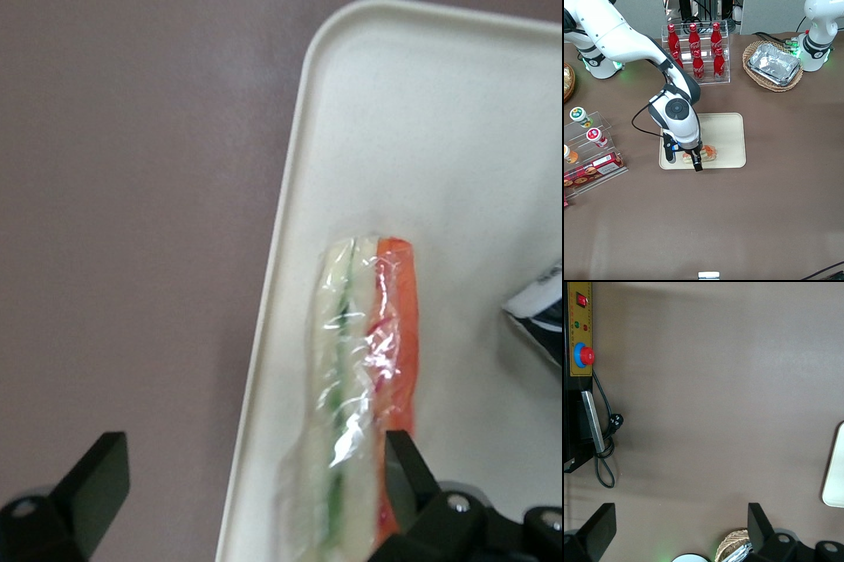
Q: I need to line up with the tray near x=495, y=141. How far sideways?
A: Right: 4.3 inches
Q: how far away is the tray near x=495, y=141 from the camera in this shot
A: 8.4 inches
